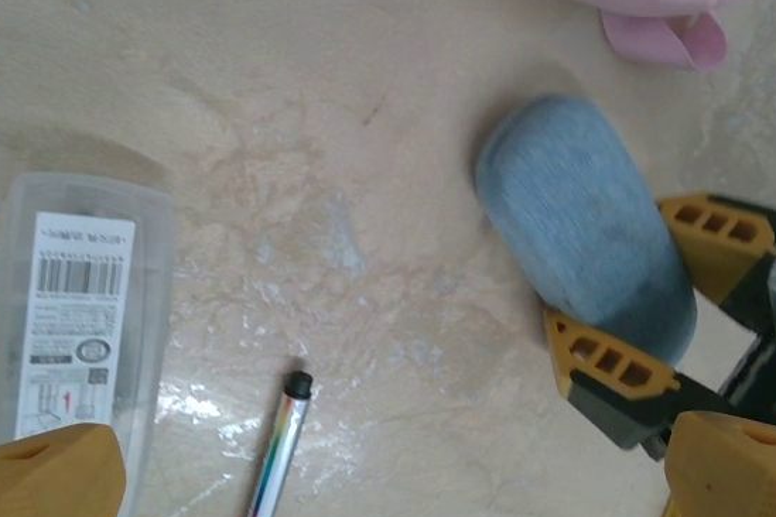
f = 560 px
(1) For the pen at x=273, y=482, give the up-or-down offset from the gripper's boresight in the wrist image. Measure in inches. Just the number. Positive means up.
Solution: -4.0
(2) Is the pen at x=273, y=482 beyond where the jaws end up after a 4.3 inches advance along their pointing direction? Reply YES or NO.
Solution: NO
(3) Lateral offset direction of the pen at x=273, y=482 relative to the TCP: left or right?
Solution: left
